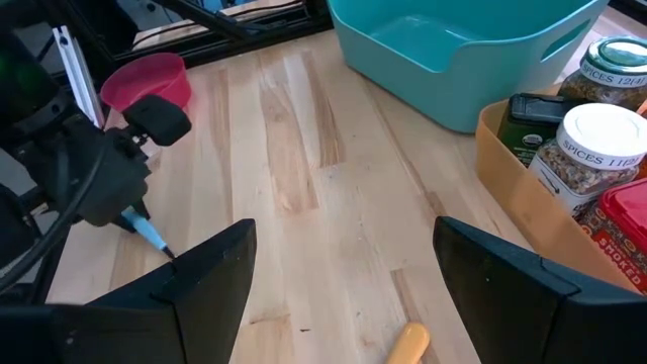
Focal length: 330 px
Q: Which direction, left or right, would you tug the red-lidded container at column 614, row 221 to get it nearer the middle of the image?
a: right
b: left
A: b
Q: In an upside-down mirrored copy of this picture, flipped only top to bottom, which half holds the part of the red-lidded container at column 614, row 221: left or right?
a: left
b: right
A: b
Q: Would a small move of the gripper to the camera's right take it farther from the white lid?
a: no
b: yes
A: a
